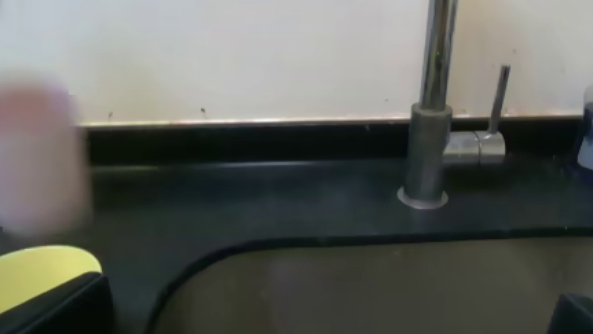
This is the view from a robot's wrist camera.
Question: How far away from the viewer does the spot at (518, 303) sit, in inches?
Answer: About 16.5 in.

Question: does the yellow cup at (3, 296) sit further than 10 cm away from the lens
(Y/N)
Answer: Y.

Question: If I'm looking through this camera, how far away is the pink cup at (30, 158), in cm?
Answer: About 32.9 cm.

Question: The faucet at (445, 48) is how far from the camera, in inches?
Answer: It's about 14.8 in away.

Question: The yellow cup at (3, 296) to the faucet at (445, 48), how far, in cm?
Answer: My estimate is 35.4 cm.

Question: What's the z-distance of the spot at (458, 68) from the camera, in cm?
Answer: 49.8 cm or so.

